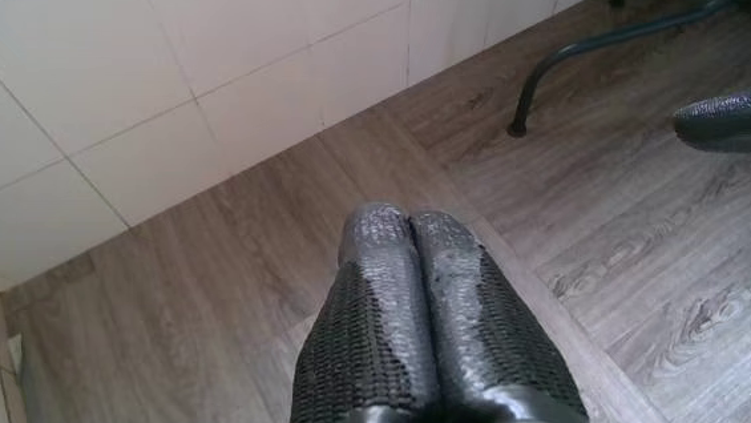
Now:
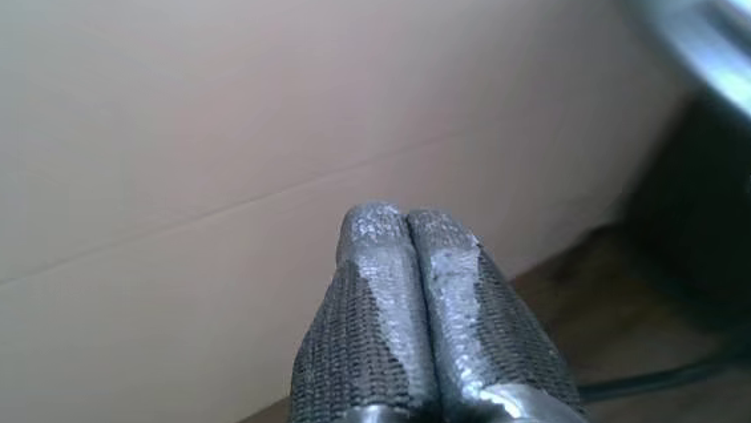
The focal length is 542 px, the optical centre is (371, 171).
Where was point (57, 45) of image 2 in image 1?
out of view
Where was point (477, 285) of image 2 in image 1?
on the gripper
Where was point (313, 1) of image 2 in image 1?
out of view
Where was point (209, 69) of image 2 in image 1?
out of view
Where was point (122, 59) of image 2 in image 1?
out of view
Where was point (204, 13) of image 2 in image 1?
out of view
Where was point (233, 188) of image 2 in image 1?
out of view
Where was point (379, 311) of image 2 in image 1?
moved
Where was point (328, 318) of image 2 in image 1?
on the gripper
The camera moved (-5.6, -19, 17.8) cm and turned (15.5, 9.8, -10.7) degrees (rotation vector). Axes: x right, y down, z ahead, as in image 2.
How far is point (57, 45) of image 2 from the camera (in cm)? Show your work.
Same point in image 1: out of view, so can't triangulate
Estimated depth: about 35.2 cm
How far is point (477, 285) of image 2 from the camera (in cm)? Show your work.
Same point in image 1: it moves with the camera, so can't triangulate
Estimated depth: about 6.8 cm
